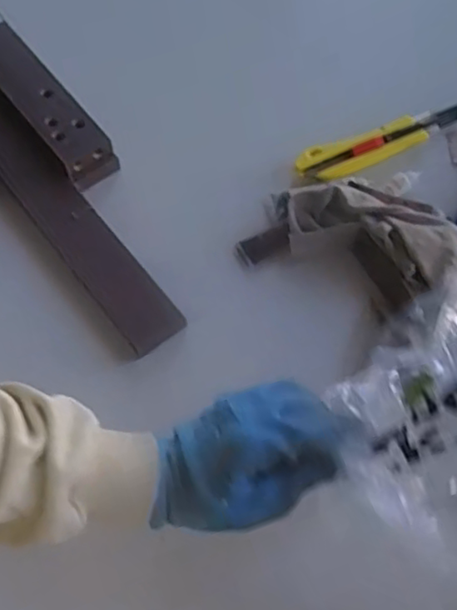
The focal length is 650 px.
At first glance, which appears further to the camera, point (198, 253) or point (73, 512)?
point (198, 253)

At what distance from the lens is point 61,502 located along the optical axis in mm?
373

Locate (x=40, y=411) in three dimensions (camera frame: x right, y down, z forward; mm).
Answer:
(-116, 65, 394)

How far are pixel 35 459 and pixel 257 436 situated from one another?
0.13 meters

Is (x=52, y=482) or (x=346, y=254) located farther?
(x=346, y=254)

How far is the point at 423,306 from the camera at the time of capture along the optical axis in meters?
0.47

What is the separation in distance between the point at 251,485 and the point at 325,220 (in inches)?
10.56

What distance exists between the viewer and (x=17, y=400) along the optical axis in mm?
400

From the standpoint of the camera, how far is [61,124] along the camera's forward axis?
24.44 inches

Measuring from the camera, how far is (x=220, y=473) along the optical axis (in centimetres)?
39.7

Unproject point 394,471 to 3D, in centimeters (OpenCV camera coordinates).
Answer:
(11.2, 11.3, 43.8)

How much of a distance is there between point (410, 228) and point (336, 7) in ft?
4.66

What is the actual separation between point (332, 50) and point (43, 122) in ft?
4.56

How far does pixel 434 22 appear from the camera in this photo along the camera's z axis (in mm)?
1936

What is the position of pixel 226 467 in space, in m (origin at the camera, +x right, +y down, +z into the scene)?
(-0.002, 0.101, 0.397)

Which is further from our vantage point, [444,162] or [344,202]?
[444,162]

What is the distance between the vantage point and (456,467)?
420 millimetres

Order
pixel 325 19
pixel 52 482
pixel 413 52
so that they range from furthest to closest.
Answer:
pixel 413 52 > pixel 325 19 > pixel 52 482

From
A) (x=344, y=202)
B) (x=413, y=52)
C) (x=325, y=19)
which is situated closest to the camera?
(x=344, y=202)

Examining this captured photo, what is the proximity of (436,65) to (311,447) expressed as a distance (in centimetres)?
187.2

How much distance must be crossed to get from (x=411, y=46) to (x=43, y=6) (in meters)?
1.09

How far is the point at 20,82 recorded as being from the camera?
64.4cm

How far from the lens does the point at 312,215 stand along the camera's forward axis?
586 millimetres
